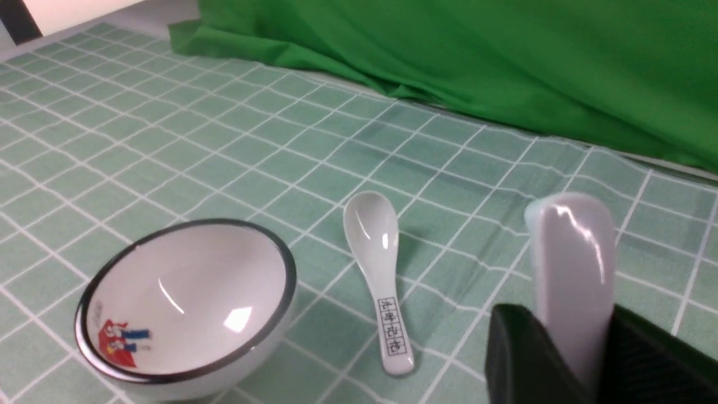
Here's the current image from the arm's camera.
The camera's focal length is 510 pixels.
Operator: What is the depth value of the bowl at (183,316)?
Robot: 28.9 cm.
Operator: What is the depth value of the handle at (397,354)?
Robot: 28.1 cm.
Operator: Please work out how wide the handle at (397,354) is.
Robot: 1.6 cm.
